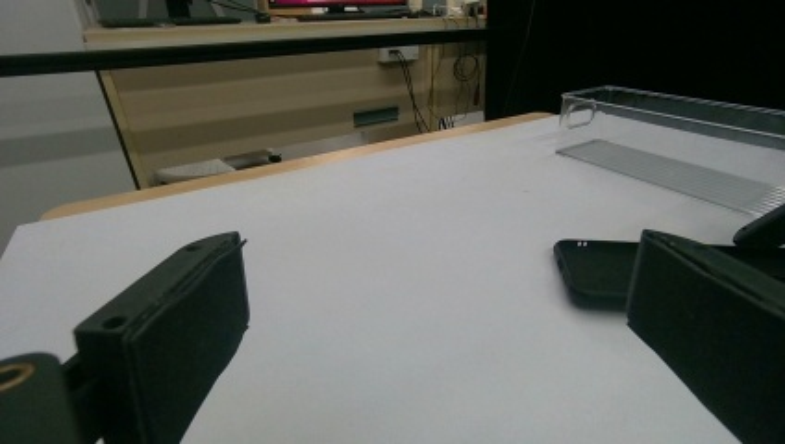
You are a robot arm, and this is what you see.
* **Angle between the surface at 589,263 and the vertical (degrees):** 88
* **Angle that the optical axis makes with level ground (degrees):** 28
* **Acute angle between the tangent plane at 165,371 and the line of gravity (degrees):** 1
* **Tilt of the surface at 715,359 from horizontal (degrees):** 89
